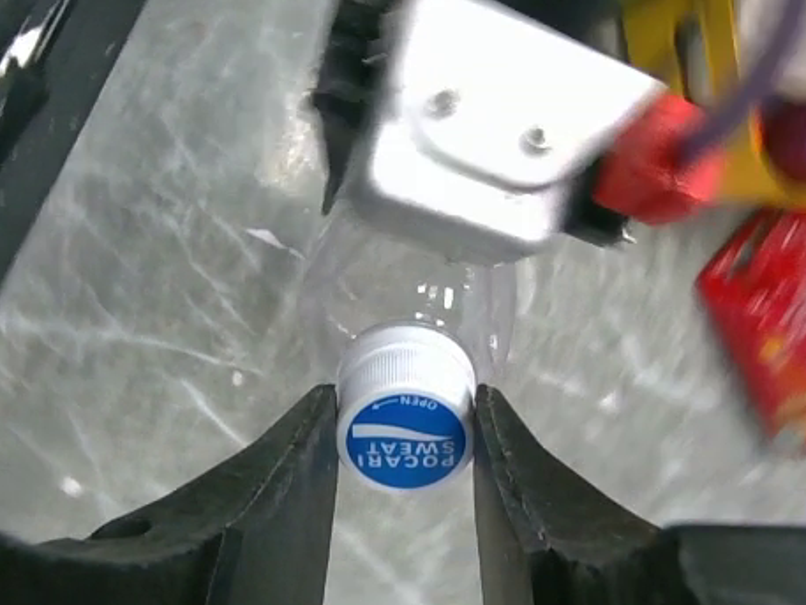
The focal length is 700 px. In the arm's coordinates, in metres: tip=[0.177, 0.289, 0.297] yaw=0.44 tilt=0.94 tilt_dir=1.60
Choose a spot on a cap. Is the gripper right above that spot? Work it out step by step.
Cap: pixel (406, 374)
Spot straight below the gripper: (404, 403)
Error right in the image ≈ -0.005 m
Error up in the image ≈ 0.008 m
Image right, in the arm's axes = (cos(yaw), sin(yaw)) = (cos(0.44), sin(0.44)) = (0.905, 0.426)
Image up, in the arm's axes = (-sin(yaw), cos(yaw)) = (-0.426, 0.905)
Move = error right × image right + error up × image up = -0.005 × (0.905, 0.426) + 0.008 × (-0.426, 0.905) = (-0.008, 0.005) m
Goal = tip + move = (0.177, 0.289) + (-0.008, 0.005) = (0.169, 0.294) m
Length of the move = √((-0.008)² + 0.005²) = 0.009 m
Lined up (within 0.02 m)? 0.009 < 0.02, so yes
